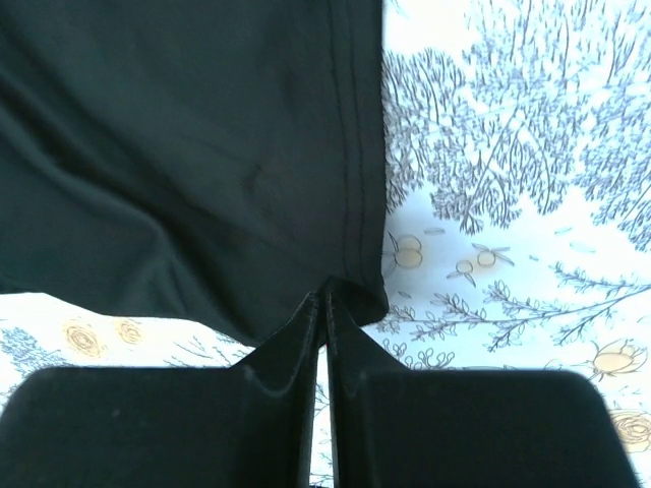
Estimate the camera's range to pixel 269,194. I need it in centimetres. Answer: I'd say 16.9 centimeters.
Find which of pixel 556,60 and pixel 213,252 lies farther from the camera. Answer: Pixel 213,252 is farther.
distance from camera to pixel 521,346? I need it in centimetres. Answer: It's 16.9 centimeters away.
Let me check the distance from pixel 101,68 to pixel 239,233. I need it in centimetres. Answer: Looks like 8.8 centimeters.
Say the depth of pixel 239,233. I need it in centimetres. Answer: About 18.3 centimeters from the camera.
